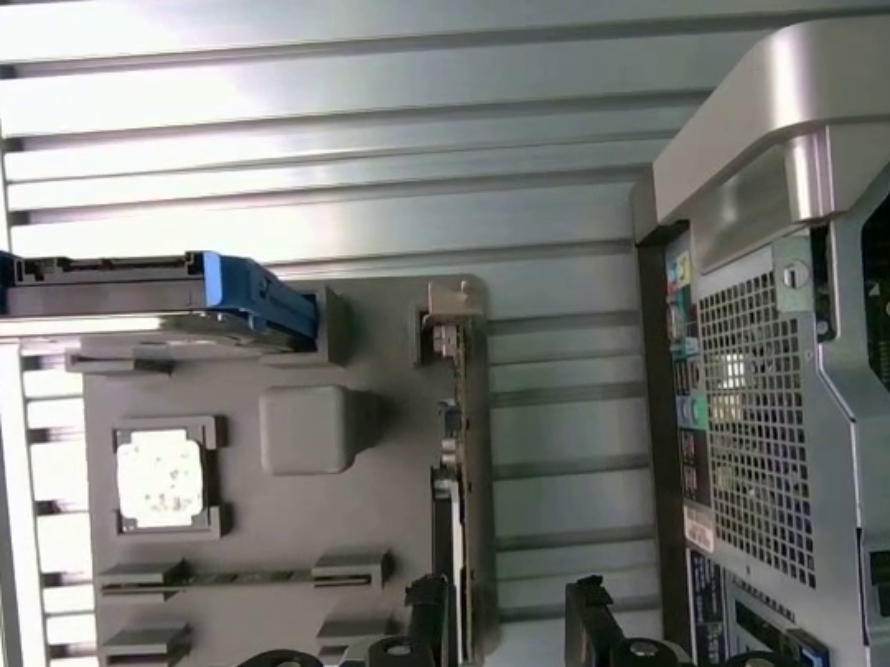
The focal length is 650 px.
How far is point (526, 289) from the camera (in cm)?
35.6
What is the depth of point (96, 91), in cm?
35.4
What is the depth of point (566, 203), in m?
0.355
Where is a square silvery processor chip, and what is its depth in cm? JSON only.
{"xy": [160, 461], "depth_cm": 33.3}
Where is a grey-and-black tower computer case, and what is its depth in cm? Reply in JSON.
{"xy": [819, 214], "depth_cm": 19.6}
